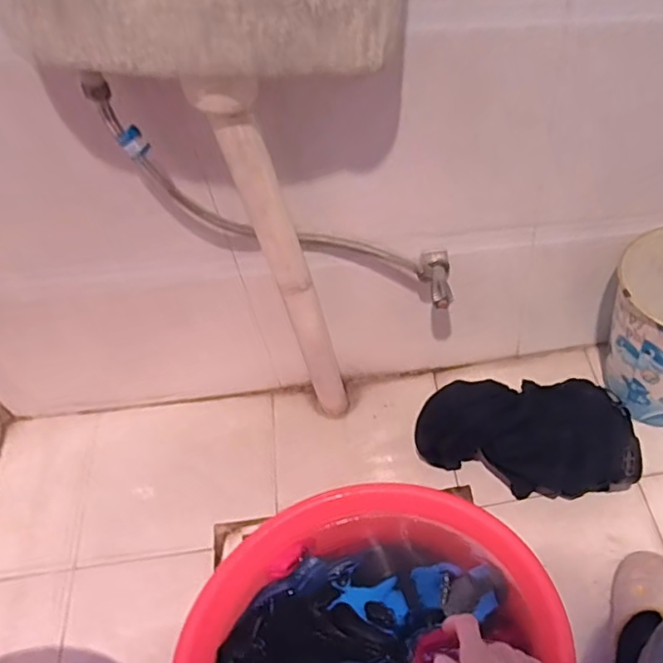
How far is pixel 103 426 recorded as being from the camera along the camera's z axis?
3.887ft

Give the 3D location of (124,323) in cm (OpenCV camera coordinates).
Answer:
(-32.2, 0.4, 109.7)

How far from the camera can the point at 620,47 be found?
2.496 ft

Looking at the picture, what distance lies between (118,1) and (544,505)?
0.817 m

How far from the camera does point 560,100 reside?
0.807 metres

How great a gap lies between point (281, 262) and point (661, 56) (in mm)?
556

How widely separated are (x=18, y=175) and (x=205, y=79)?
0.320 metres

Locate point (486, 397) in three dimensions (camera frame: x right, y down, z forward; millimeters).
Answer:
(250, 106, 920)

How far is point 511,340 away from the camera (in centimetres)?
111.3

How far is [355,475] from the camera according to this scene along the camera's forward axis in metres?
1.026

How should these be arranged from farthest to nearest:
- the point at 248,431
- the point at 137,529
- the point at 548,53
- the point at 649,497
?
the point at 248,431
the point at 137,529
the point at 649,497
the point at 548,53

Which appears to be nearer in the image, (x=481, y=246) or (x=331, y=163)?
(x=331, y=163)

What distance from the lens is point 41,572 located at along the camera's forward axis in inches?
38.57

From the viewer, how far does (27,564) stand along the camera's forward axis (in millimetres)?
992

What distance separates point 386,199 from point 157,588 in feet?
2.225

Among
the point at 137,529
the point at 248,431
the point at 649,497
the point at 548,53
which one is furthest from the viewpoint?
the point at 248,431

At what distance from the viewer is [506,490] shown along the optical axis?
93.6cm

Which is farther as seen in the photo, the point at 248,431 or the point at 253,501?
the point at 248,431

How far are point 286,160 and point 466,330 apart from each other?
425 millimetres

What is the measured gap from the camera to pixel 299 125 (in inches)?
32.31

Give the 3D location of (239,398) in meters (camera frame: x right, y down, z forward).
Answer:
(-0.161, 0.138, 1.186)

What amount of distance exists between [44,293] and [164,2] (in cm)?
55.6

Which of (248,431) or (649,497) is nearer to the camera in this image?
(649,497)
